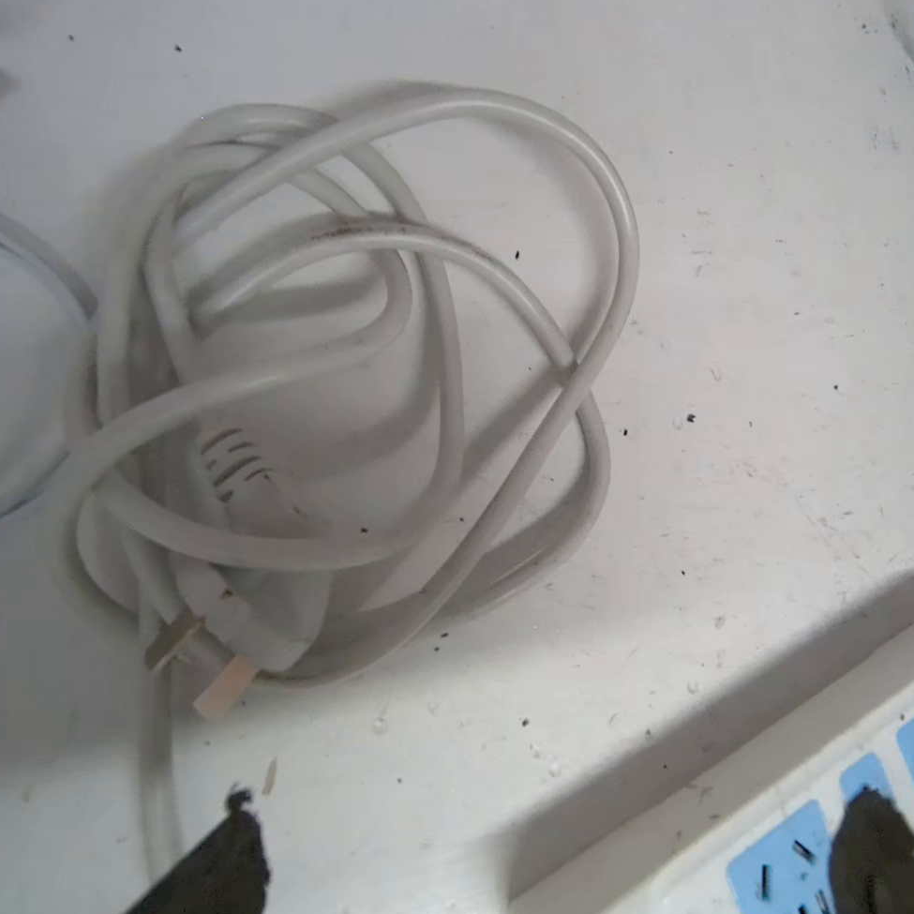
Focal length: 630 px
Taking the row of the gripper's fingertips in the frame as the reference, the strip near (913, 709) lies above it.
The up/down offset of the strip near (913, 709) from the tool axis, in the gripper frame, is 2.2 in down.
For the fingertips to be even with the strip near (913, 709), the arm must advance 3.1 in.
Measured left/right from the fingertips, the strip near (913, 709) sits 4.4 in to the right.
